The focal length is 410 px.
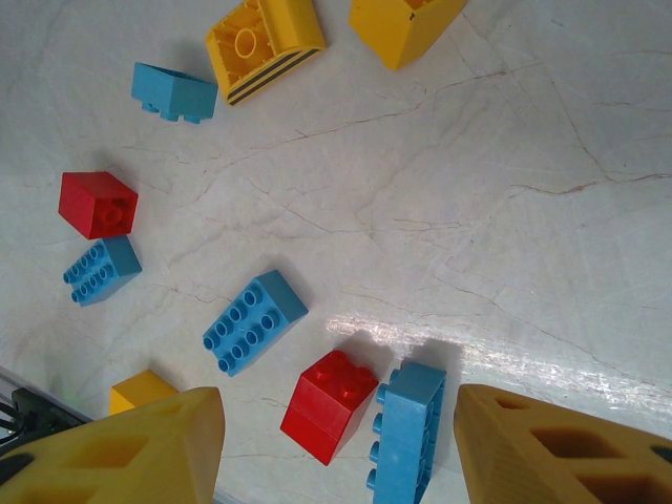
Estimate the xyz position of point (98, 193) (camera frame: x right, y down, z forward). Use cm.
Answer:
(-15.3, -3.9, 26.8)

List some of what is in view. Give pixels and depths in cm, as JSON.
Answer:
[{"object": "red cube", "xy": [97, 203], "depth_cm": 26.6}, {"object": "red brick", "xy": [329, 404], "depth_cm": 19.7}, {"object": "striped yellow brick", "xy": [263, 44], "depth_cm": 19.3}, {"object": "small blue brick", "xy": [100, 270], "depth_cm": 29.1}, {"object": "long blue brick", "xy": [252, 320], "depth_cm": 23.0}, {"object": "table", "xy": [504, 158], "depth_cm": 16.8}]

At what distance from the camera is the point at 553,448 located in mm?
71

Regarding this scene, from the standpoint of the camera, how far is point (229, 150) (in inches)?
9.44

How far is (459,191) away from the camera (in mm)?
179

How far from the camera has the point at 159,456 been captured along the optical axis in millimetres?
63

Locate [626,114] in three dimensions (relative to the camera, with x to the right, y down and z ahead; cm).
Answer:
(10.5, -4.9, 14.5)

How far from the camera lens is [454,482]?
0.677ft

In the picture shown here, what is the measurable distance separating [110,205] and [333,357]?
0.599ft

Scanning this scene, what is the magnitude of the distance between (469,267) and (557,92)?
0.08 m

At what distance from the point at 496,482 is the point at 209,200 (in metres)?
0.22

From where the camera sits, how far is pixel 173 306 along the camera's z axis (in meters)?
0.29

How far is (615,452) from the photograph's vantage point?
6.3cm

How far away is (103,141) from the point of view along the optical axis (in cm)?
29.8

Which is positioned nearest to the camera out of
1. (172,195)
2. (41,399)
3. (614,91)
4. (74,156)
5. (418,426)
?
(614,91)

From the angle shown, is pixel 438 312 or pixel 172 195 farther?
pixel 172 195

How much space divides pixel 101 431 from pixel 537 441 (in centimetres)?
7.3

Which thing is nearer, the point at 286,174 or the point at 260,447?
the point at 286,174
